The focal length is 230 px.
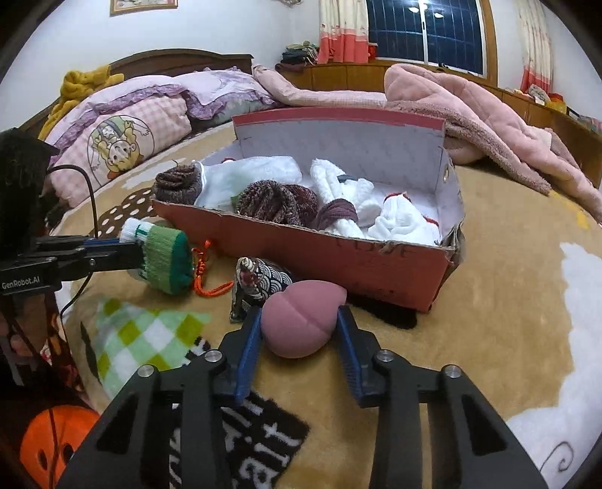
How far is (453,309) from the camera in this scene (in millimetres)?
125

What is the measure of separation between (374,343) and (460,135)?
383mm

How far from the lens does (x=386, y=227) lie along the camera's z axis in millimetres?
152

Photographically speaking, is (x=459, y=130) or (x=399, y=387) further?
(x=459, y=130)

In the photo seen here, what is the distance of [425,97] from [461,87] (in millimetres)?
137

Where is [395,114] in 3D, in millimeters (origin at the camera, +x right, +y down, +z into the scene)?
(96, -141, 190)

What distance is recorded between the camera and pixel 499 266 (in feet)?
0.457

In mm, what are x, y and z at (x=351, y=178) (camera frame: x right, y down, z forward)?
(49, -73, 217)

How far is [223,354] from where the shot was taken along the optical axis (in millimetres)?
77

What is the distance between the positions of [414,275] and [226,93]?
1.099 m

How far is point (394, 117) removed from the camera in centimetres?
19.4

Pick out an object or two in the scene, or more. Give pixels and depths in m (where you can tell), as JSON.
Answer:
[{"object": "red cardboard box", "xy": [376, 263], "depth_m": 0.120}, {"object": "pink blanket", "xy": [489, 124]}, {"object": "orange tassel cord", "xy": [200, 268]}, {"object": "pink sponge", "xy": [301, 323], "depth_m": 0.107}, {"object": "green-and-white rolled sock", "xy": [165, 259], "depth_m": 0.138}, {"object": "dark patterned pouch", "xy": [256, 285], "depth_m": 0.130}]

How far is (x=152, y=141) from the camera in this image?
25.14 inches

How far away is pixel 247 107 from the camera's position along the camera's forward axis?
0.940m

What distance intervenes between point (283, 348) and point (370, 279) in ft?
0.209

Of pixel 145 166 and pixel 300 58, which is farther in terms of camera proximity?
pixel 300 58

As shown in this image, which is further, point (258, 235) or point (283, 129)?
point (283, 129)

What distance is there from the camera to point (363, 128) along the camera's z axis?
0.220 m
